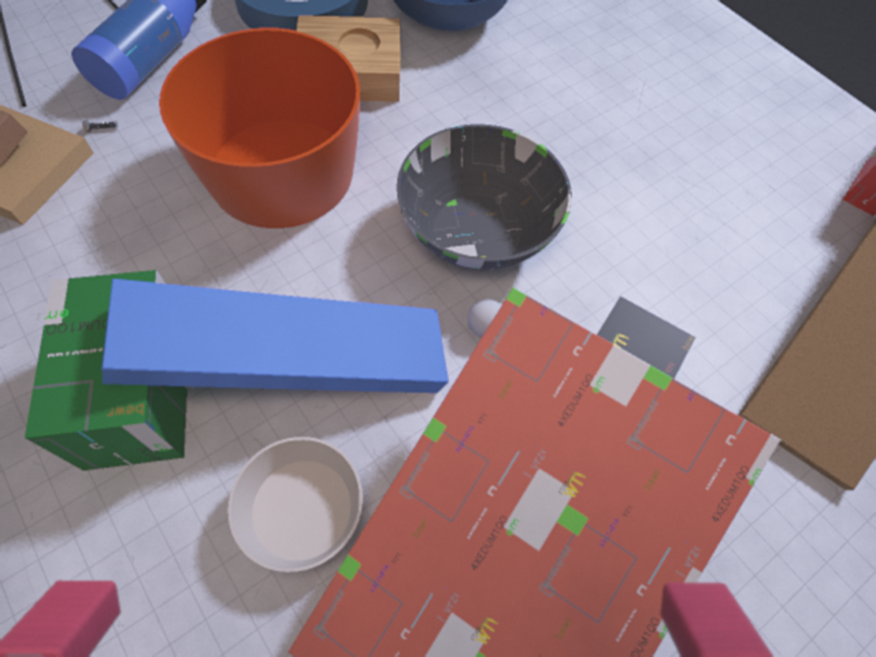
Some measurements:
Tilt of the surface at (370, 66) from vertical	88°
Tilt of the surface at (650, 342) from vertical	90°
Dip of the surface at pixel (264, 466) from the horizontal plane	72°
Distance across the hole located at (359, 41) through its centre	0.033 metres
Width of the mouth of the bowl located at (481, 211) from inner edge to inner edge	0.107 metres
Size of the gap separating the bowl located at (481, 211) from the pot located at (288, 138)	0.035 metres
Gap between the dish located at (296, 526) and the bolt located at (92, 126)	0.289 metres
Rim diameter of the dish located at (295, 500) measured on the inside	0.065 metres
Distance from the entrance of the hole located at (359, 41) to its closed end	0.004 metres
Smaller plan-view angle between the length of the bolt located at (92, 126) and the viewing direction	76°
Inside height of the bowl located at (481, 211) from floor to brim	0.043 metres
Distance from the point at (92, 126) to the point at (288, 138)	0.143 metres
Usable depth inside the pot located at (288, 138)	0.069 metres
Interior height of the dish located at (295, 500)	0.019 metres
